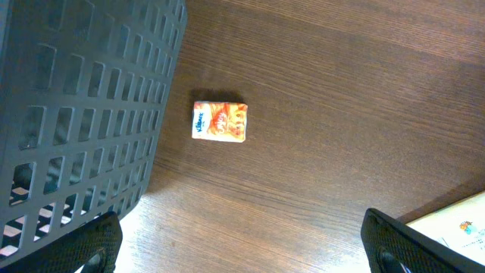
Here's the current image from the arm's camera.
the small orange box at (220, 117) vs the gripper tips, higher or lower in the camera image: higher
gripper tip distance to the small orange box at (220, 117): 25.6 centimeters
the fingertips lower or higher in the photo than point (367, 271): higher
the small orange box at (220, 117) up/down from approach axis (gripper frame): 5.4 centimeters down
